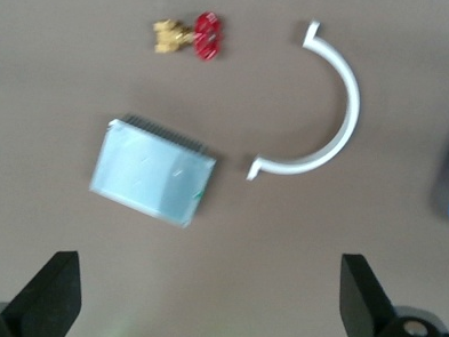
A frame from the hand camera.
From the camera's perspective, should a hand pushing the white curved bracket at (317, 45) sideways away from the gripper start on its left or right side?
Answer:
Left.
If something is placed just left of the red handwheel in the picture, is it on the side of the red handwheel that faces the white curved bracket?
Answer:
No.
